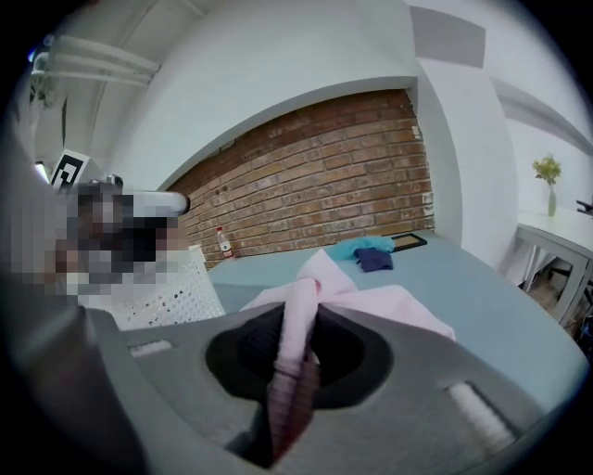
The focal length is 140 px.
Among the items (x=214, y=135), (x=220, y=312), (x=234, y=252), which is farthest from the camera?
(x=234, y=252)

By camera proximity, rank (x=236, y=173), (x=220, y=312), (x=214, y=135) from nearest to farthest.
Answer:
(x=220, y=312)
(x=214, y=135)
(x=236, y=173)

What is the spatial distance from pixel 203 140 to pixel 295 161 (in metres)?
0.512

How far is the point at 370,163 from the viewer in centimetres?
54.8

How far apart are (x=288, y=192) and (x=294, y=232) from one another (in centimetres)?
20.8

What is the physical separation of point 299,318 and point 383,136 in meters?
0.736

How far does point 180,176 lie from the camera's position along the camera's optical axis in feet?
2.600

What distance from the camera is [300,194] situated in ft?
2.197

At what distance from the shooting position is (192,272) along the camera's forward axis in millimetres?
268

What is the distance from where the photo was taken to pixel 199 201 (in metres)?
0.857

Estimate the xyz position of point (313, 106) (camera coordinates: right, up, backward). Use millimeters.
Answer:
(64, 604, -526)

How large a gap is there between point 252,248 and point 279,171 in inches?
18.82

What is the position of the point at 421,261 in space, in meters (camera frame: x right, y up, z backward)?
(0.380, -0.085, -0.356)

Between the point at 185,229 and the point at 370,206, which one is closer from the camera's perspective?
the point at 370,206

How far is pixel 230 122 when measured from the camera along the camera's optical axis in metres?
0.514

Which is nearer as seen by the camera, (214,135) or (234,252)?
(214,135)

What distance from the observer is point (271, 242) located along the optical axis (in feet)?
2.596

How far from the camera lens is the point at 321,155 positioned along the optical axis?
0.593 metres

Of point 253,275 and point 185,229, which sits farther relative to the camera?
point 185,229

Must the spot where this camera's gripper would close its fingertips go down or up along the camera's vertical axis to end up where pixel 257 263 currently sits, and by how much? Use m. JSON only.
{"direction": "down", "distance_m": 0.105}

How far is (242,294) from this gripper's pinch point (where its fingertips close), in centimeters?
43.9

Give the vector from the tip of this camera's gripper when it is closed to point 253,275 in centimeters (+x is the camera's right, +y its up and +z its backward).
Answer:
(-20.2, -13.0, -48.9)

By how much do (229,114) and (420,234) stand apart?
3.415 ft

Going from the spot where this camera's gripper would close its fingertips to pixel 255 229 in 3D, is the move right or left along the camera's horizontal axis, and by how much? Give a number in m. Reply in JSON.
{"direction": "left", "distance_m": 0.254}

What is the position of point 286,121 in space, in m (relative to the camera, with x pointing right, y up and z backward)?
(-0.065, 0.554, -0.578)

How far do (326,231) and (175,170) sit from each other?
3.322ft

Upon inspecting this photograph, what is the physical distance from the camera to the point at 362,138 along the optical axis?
1.717ft
